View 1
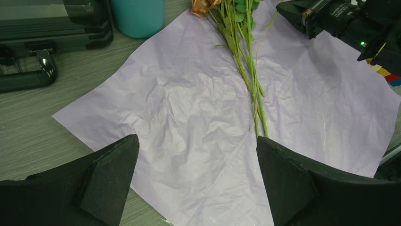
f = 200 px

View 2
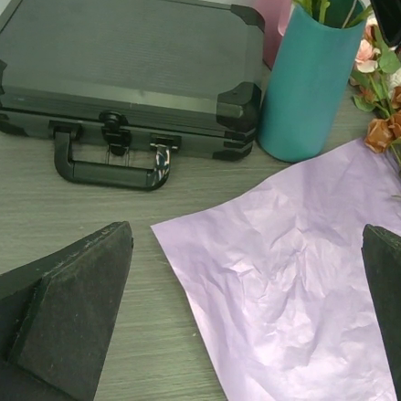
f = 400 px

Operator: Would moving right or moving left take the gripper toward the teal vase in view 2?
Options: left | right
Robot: right
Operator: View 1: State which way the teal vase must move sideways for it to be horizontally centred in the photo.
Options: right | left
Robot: right
